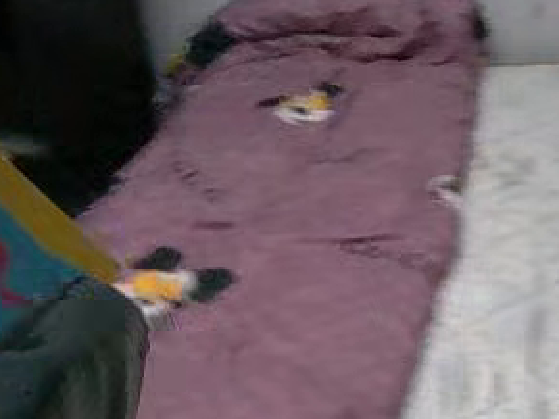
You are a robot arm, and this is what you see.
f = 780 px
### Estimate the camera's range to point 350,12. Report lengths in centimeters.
The camera sees point 350,12 at a depth of 128.1 centimeters.

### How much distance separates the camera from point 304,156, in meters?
Along the camera's viewing axis, point 304,156 is 1.022 meters out.

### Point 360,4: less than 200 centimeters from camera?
Yes.

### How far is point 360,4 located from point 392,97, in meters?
The actual distance between point 360,4 and point 392,97 is close to 0.212 meters.

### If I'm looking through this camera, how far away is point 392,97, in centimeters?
In camera coordinates, point 392,97 has a depth of 114.9 centimeters.

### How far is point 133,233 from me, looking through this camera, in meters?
From the lens, point 133,233 is about 0.913 meters away.

